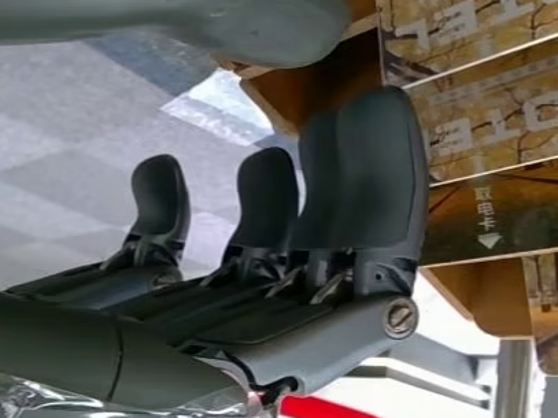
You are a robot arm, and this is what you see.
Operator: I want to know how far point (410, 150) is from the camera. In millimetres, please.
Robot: Maybe 126 mm.
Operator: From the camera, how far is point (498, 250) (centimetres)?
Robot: The camera is 16.1 cm from point (498, 250).
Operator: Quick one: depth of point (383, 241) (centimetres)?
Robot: Estimated at 12.4 cm.
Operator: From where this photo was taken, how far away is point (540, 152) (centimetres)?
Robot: It's roughly 13.6 cm from the lens.
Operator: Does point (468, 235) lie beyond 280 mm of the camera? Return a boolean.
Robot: false
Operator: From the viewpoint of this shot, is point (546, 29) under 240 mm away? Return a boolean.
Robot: true
